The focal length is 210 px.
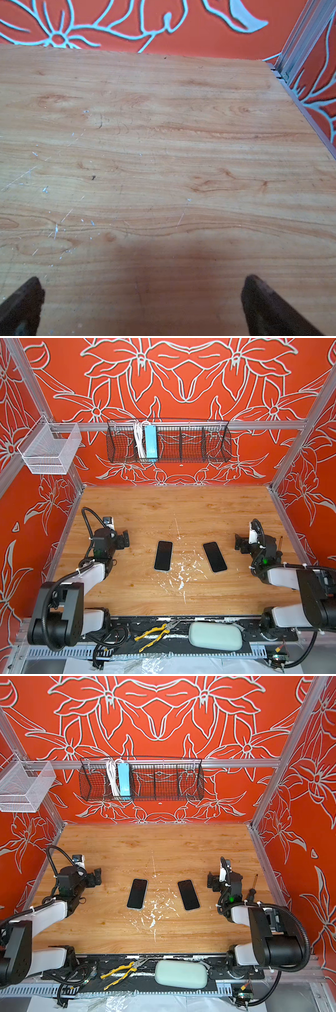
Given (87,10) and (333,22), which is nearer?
(87,10)

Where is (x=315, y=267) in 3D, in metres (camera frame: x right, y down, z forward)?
(0.121, 0.078, 0.191)

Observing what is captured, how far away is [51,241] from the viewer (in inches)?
6.45

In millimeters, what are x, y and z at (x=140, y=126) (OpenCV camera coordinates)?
(-37, -50, 265)

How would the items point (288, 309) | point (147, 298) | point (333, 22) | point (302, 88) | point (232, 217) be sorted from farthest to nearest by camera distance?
point (302, 88) > point (333, 22) > point (232, 217) > point (147, 298) > point (288, 309)

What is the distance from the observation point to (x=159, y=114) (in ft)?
0.94

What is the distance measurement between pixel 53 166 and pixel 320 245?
10.40 inches

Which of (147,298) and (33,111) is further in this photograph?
(33,111)

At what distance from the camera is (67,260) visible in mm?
157

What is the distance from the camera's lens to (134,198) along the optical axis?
20.1cm

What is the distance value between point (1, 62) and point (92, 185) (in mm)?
286

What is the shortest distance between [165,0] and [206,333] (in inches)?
17.26

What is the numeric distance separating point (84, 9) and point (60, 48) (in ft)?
0.25

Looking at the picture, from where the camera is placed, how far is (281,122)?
0.31 metres

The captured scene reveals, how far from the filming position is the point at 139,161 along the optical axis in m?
0.23

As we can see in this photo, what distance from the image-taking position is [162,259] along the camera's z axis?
0.563ft

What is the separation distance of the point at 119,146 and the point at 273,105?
24.2 centimetres

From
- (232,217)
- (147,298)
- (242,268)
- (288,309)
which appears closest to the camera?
(288,309)

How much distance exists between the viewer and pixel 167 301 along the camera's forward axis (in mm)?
154

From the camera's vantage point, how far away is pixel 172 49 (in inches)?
16.64

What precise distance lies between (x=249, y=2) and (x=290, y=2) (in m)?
0.07

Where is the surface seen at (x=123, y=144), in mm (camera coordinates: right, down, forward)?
(-55, -26, 242)

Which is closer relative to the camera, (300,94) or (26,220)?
(26,220)
